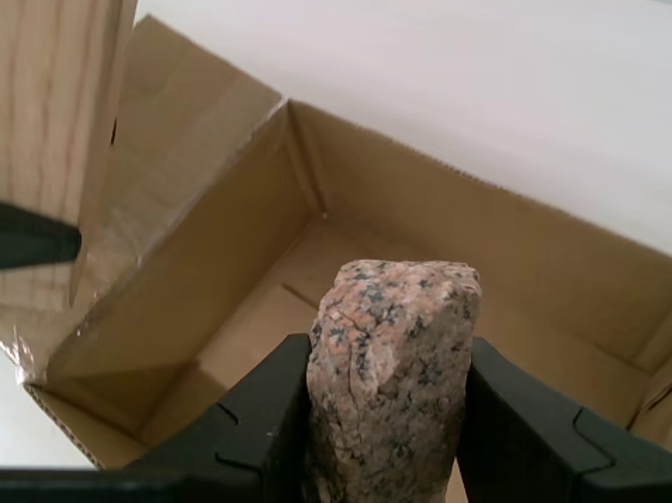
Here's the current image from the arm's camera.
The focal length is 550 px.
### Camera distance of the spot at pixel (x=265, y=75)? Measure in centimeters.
It's about 49.0 cm away.

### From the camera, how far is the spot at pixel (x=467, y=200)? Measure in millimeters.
The camera is 277 mm from the spot at pixel (x=467, y=200).

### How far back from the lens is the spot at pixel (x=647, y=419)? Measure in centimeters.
25.5 cm or so.

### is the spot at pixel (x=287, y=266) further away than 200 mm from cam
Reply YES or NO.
YES

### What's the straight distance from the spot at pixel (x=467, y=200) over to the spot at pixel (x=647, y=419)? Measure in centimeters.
Just about 13.5 cm.

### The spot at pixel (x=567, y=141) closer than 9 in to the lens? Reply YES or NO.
NO

